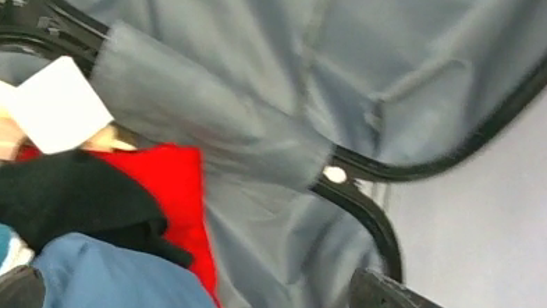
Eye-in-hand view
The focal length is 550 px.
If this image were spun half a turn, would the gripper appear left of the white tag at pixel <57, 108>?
yes
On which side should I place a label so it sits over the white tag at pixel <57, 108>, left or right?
left
